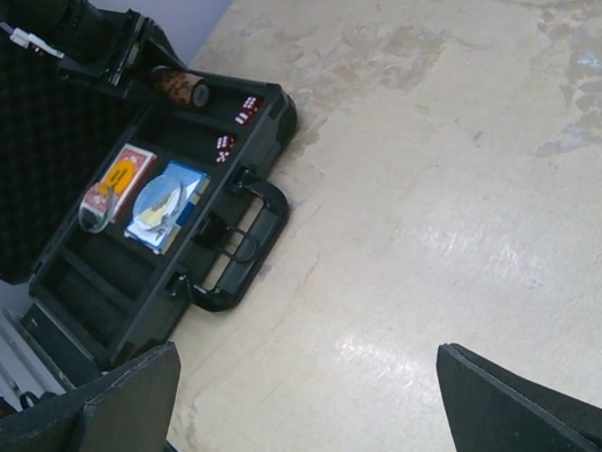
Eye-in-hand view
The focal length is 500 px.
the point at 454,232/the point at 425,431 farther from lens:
the point at 454,232
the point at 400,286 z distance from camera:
40.8 cm
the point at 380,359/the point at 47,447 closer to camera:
the point at 47,447
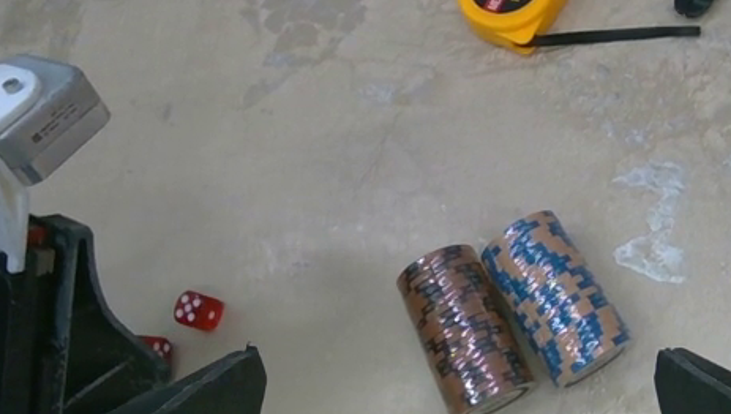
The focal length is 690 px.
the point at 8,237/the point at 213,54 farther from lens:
the point at 213,54
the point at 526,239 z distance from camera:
28.7 cm
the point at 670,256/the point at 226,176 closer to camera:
the point at 670,256
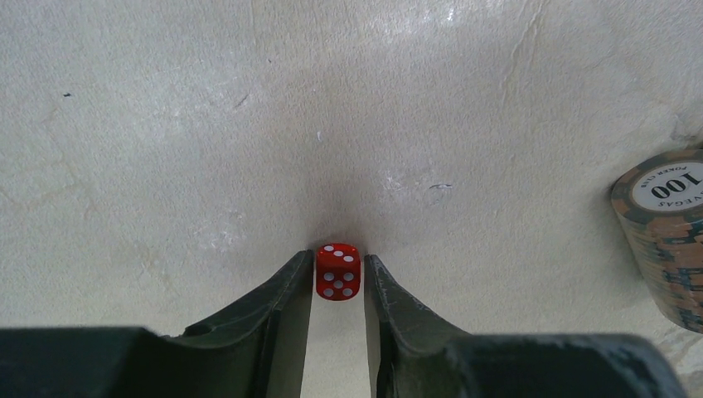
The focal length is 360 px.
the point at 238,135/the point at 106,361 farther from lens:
the point at 238,135
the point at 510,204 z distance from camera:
15.2 cm
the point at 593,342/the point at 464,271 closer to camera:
the point at 593,342
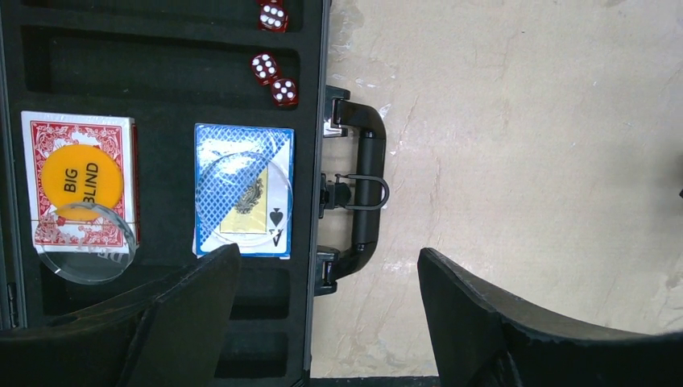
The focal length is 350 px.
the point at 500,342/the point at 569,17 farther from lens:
the point at 569,17
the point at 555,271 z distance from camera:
34.7 cm
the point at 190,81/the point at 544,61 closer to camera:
the point at 190,81
